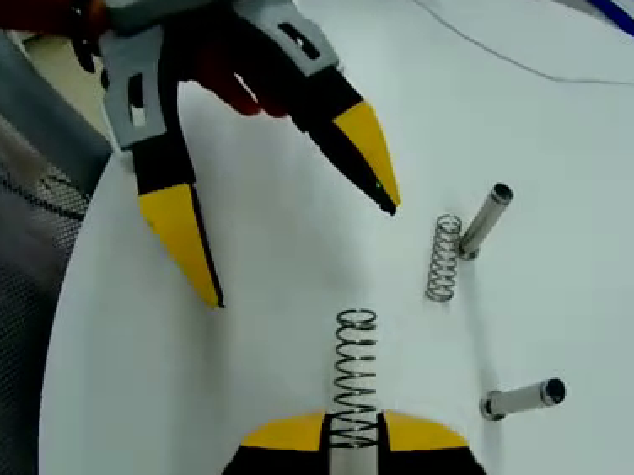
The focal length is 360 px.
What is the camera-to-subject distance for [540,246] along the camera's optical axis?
20.3cm

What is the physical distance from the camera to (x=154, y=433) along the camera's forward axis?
149 millimetres

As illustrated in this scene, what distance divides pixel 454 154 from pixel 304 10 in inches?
11.15

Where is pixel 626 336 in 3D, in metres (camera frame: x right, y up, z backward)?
(0.207, -0.067, -0.166)

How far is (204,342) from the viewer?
0.576 feet

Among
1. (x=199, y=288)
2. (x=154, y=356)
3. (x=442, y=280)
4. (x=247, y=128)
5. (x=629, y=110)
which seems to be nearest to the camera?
(x=199, y=288)

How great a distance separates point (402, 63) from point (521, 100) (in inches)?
4.90

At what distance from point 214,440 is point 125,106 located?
15.5cm

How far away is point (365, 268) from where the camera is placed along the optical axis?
0.197 metres

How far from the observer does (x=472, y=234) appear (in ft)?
0.599

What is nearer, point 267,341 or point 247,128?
point 267,341

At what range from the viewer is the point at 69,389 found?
158 mm

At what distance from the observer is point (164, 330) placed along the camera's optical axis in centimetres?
17.9

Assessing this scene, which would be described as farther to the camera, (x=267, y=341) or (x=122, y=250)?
(x=122, y=250)

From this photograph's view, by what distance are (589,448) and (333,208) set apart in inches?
8.64

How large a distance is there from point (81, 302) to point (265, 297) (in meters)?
0.122

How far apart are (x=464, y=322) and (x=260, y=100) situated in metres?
0.166

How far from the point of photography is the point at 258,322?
0.181 m

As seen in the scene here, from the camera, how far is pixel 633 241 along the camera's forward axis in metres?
0.204

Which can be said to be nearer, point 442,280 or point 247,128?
point 442,280

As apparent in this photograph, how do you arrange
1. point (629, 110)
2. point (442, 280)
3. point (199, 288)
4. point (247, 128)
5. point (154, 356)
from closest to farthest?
point (199, 288) < point (154, 356) < point (442, 280) < point (247, 128) < point (629, 110)

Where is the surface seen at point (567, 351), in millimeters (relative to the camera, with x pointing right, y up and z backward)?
(147, -68, -165)

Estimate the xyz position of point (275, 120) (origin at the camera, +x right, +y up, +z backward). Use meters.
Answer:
(-0.033, 0.090, -0.262)
